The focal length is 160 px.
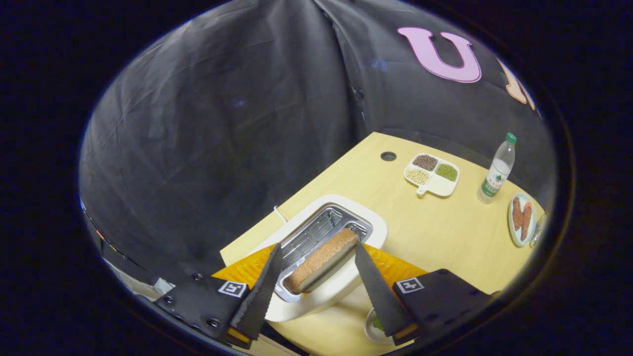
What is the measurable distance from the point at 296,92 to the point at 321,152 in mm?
319

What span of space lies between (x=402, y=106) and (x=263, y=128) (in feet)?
1.804

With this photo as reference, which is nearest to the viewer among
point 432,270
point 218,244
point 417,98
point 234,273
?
point 234,273

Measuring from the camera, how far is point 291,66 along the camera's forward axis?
1.443ft

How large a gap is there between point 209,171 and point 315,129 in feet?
1.507

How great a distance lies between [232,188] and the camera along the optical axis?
0.556 meters

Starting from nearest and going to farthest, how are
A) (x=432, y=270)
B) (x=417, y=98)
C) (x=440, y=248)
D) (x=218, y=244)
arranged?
(x=432, y=270), (x=440, y=248), (x=417, y=98), (x=218, y=244)

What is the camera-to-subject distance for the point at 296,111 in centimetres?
56.0

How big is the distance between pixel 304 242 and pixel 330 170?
0.347 meters

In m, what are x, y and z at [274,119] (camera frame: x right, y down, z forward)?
(-0.173, -0.272, 0.535)

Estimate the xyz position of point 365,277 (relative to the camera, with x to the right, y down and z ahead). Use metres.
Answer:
(0.034, 0.082, 0.103)

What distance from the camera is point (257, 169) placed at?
589mm

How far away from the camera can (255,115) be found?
19.22 inches

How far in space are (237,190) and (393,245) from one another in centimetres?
56.8

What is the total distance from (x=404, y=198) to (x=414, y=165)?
12.6cm

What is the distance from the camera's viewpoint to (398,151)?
502 mm

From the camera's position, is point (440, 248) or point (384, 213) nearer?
point (440, 248)

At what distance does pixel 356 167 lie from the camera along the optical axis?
0.485 metres

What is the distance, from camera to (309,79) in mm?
503

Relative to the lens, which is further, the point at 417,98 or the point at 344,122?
the point at 344,122

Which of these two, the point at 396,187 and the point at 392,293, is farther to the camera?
the point at 396,187

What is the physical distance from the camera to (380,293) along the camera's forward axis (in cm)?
6.9

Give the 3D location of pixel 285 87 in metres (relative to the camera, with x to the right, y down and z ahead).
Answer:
(-0.131, -0.411, 0.485)
